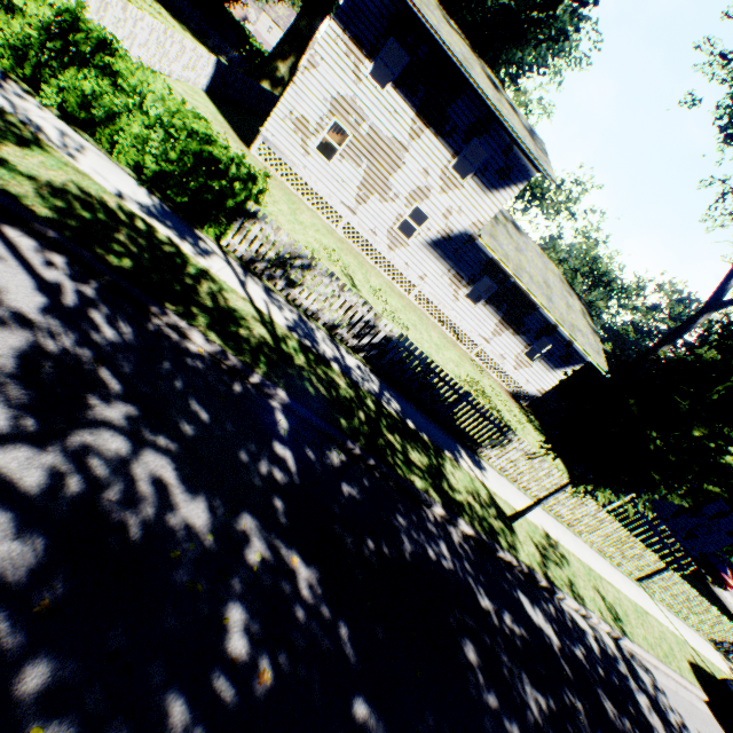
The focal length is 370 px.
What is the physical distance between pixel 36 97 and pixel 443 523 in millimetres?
11497

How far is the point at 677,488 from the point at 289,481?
8.45 meters

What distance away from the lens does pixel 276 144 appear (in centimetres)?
1622

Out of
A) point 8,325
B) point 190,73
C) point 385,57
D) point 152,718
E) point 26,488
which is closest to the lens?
point 152,718

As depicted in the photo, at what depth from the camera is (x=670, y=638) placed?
12164 mm

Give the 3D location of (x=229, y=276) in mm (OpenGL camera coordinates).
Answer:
(-2877, 1890, -7703)

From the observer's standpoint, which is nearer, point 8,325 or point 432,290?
point 8,325

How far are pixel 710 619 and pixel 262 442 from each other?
20.5 metres

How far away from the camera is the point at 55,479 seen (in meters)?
3.30

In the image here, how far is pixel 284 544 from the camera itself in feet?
14.8

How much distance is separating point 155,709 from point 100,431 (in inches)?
98.8

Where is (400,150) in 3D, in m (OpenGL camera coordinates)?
(1.50, 9.55, -16.22)

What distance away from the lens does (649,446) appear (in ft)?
23.2

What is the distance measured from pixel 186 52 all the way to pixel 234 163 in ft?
41.2

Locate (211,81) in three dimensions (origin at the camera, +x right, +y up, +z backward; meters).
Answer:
(-7.70, 14.12, -18.19)

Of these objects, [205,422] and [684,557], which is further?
[684,557]

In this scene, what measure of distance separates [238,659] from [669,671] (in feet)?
43.0

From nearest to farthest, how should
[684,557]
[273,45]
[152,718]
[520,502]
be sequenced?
[152,718]
[520,502]
[684,557]
[273,45]

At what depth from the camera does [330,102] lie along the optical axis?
50.8ft

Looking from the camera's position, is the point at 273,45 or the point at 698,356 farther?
the point at 273,45

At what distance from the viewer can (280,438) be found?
570 cm

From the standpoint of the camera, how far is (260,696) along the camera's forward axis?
130 inches

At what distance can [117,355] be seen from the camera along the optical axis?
15.2 ft
